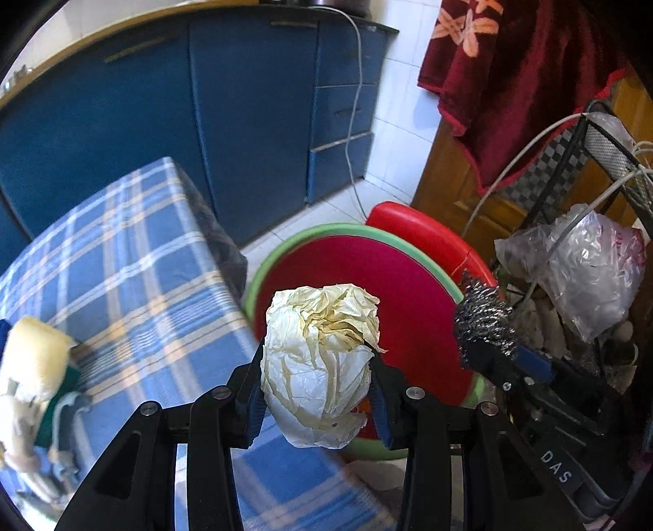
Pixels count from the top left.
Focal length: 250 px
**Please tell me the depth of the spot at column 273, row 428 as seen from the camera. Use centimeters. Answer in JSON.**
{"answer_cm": 11.7}

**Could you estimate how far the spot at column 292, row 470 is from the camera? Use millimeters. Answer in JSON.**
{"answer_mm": 104}

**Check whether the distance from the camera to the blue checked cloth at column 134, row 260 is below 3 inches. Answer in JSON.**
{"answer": false}

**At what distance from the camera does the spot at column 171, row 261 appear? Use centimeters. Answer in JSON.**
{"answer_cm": 17.0}

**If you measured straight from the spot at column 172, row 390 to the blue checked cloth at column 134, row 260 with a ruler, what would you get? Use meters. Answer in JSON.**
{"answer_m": 0.115}

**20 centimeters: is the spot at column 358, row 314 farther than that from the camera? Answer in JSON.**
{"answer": false}

